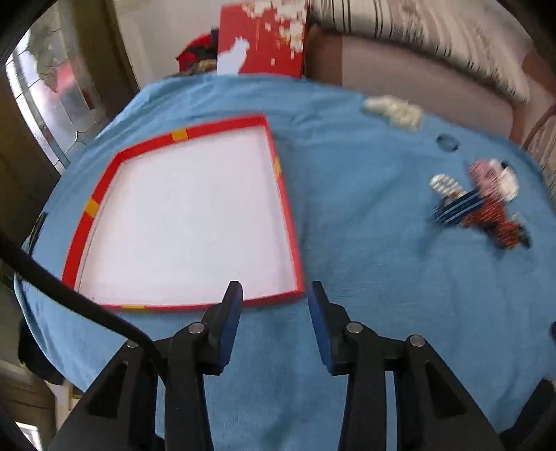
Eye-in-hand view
* **proximity winner the surface at [280, 414] vs the surface at [130, 192]:** surface at [280, 414]
* **the surface at [213, 67] observed depth (centimetres):** 48.4
* **the surface at [220, 69] depth estimate (centimetres):** 44.7
